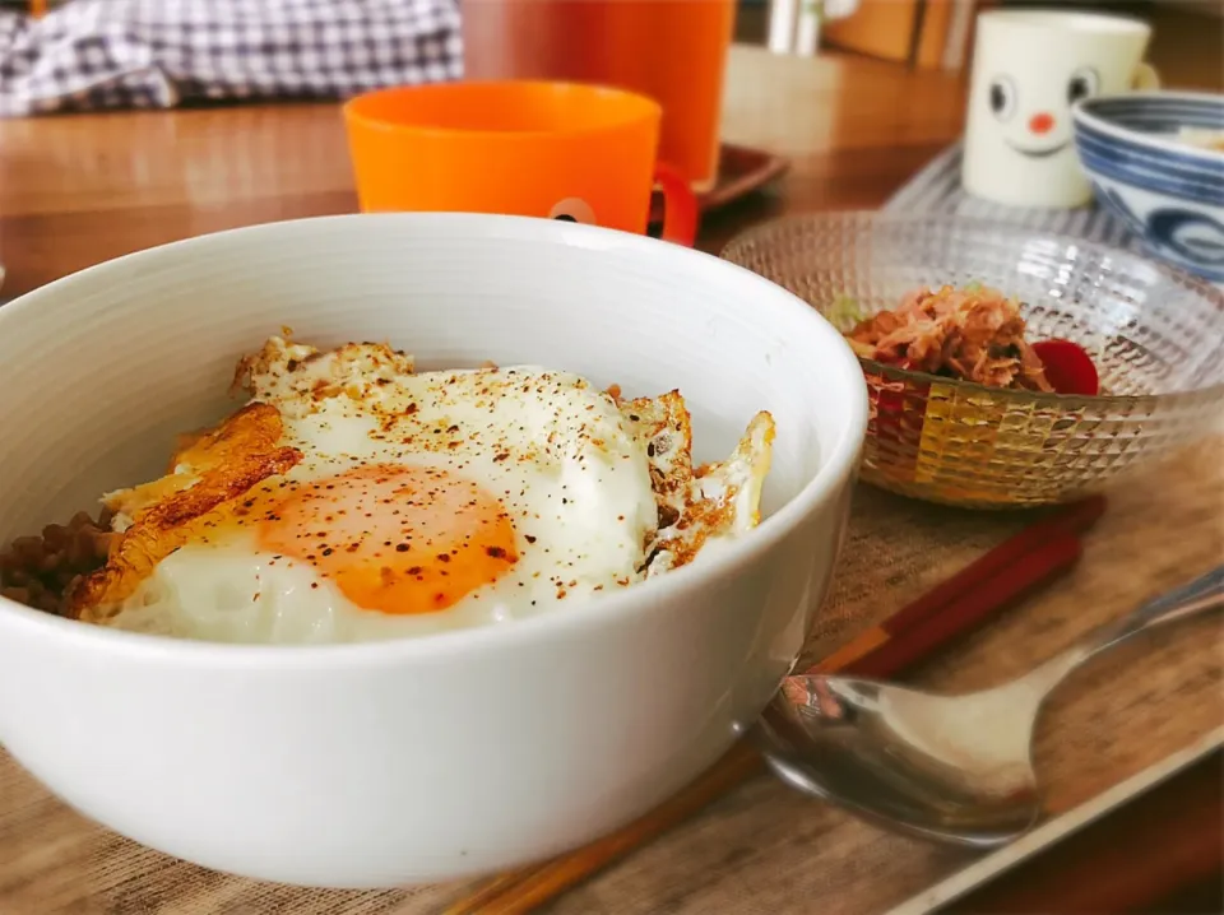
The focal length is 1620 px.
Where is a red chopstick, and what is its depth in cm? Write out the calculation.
Pixel: (967, 593)
Endpoints: (811, 672), (1104, 504)
Size in pixels = √((1104 - 811)² + (672 - 504)²) = 338 px
Actual size ≈ 7.0 cm
Depth = focal length × actual size / size in pixels = 1620 × 7.0 / 338 = 33.6 cm
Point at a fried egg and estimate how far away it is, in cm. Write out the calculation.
Pixel: (413, 501)
Endpoints: (82, 583), (765, 460)
Size in pixels = √((765 - 82)² + (583 - 460)²) = 694 px
Actual size ≈ 13.6 cm
Depth = focal length × actual size / size in pixels = 1620 × 13.6 / 694 = 31.7 cm
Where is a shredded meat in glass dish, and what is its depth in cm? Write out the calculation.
Pixel: (954, 339)
Endpoints: (857, 324), (1041, 360)
Size in pixels = √((1041 - 857)² + (360 - 324)²) = 187 px
Actual size ≈ 4.4 cm
Depth = focal length × actual size / size in pixels = 1620 × 4.4 / 187 = 38.1 cm
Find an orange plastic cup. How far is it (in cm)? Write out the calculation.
Pixel: (518, 154)
Endpoints: (349, 134), (686, 182)
Size in pixels = √((686 - 349)² + (182 - 134)²) = 340 px
Actual size ≈ 8.2 cm
Depth = focal length × actual size / size in pixels = 1620 × 8.2 / 340 = 39.1 cm
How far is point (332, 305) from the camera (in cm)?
34.7
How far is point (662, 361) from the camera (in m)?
0.344
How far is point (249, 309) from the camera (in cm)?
33.9
